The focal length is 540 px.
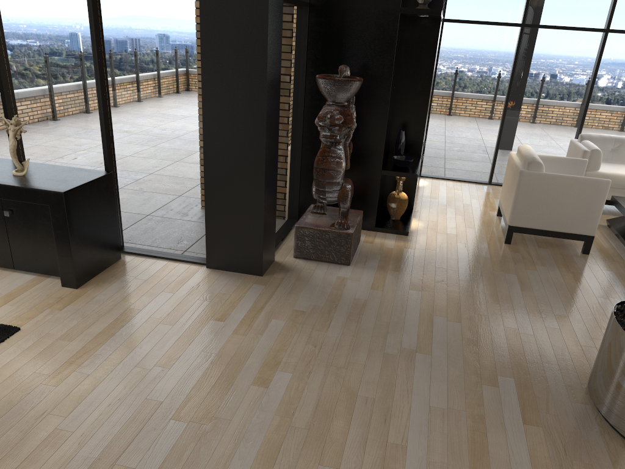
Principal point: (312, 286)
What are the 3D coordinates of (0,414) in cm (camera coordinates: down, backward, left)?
(65, -273, 158)

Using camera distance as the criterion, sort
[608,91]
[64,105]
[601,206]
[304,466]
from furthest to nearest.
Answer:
[608,91] > [601,206] > [64,105] > [304,466]

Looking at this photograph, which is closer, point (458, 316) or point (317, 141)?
point (458, 316)

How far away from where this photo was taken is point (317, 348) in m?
3.47

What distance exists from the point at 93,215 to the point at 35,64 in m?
1.29

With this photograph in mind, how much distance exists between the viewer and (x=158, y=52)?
12.9 feet

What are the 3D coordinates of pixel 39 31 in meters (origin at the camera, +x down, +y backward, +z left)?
(-1.92, -4.06, 2.06)

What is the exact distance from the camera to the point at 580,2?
6.54m

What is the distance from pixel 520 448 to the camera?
8.98 ft

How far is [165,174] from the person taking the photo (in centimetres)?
432

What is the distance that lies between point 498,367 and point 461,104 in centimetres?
497

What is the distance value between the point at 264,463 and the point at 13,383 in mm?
1513

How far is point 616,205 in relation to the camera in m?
5.88

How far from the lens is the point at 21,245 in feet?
13.3

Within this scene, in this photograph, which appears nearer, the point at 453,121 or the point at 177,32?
the point at 177,32

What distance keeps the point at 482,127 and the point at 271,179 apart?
4.32 metres

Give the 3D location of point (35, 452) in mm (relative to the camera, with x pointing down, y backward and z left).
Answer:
(776, -2510, 1292)

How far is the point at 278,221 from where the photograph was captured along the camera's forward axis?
16.8 feet

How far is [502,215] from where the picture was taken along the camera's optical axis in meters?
5.85

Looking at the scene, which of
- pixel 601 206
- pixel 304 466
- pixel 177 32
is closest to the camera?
pixel 304 466

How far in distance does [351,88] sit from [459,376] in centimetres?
243

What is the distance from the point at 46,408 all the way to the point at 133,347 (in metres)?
0.67
